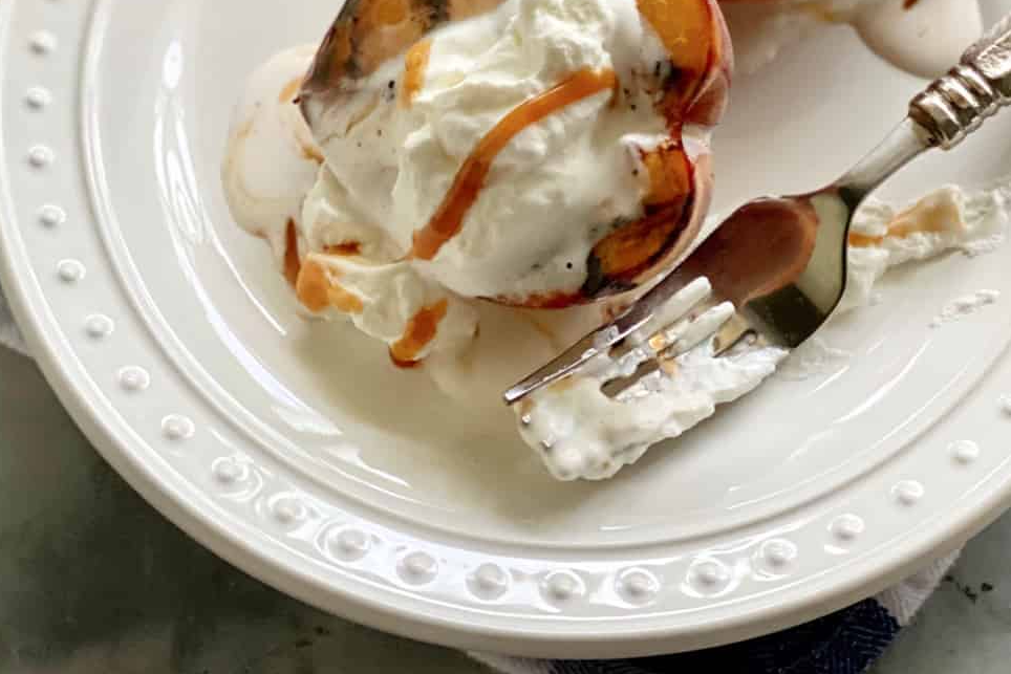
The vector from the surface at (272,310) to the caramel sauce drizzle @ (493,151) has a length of 68 mm.
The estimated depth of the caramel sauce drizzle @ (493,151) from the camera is 436 mm.
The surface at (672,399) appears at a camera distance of 457 mm.
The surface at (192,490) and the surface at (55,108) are 86 mm apart.
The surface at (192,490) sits 448 mm from the camera.
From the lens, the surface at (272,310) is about 479 mm away.
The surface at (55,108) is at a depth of 496 mm.
